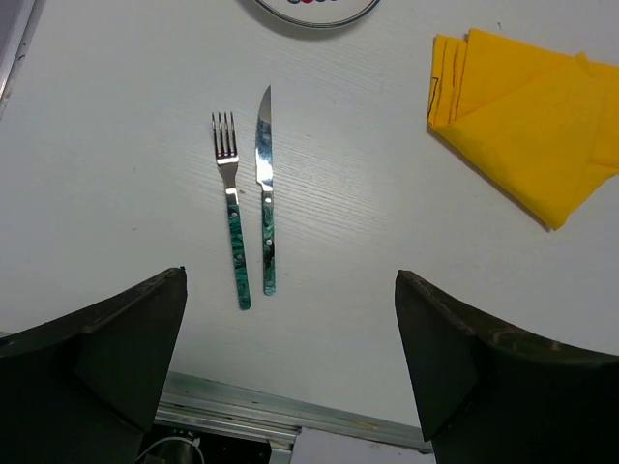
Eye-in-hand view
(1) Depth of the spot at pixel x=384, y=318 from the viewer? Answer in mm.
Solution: 451 millimetres
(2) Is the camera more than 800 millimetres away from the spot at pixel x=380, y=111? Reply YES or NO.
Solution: NO
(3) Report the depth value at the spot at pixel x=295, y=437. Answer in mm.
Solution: 425 millimetres
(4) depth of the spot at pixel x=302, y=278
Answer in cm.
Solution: 43.4 centimetres
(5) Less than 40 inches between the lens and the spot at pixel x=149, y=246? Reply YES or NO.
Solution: YES
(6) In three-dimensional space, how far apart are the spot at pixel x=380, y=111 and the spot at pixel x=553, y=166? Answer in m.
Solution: 0.235 metres
